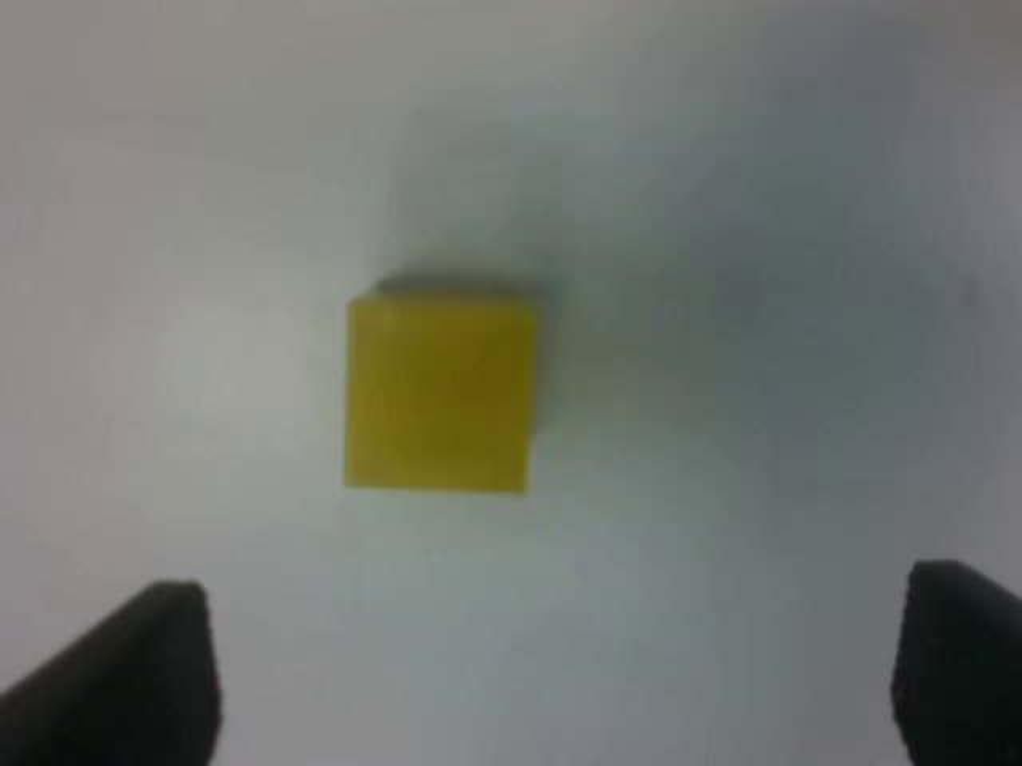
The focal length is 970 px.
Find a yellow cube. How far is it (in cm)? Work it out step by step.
Position in the image: (439, 391)
Endpoints: (346, 379), (533, 385)
Size in the image = √((533 - 346)² + (385 - 379)²) = 187 px
Real size ≈ 4.0 cm
Depth = focal length × real size / size in the image = 970 × 4.0 / 187 = 20.7 cm
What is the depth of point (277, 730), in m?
0.26
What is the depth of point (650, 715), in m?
0.26
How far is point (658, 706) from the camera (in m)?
0.26
